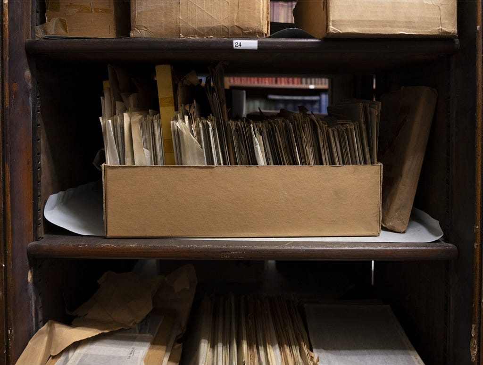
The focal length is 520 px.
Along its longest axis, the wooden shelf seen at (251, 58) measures 887 mm.
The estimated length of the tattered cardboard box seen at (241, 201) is 581 mm.
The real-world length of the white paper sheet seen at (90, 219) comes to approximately 894 mm.
